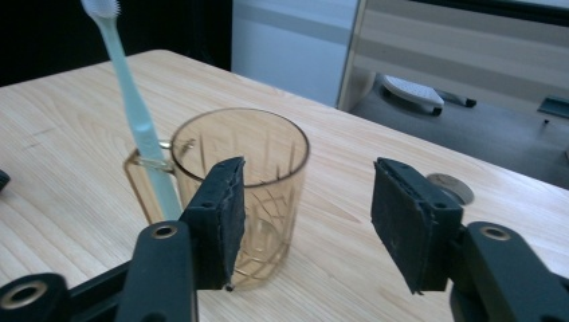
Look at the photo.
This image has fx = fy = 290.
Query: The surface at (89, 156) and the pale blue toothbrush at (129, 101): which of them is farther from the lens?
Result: the surface at (89, 156)
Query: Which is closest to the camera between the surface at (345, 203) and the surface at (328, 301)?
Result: the surface at (328, 301)
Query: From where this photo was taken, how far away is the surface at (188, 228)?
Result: about 0.07 m
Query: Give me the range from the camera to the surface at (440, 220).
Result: about 0.07 m
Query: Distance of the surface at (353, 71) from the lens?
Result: about 1.53 m
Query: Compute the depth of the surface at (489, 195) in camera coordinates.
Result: about 0.31 m
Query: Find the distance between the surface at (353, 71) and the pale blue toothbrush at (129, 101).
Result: about 1.52 m
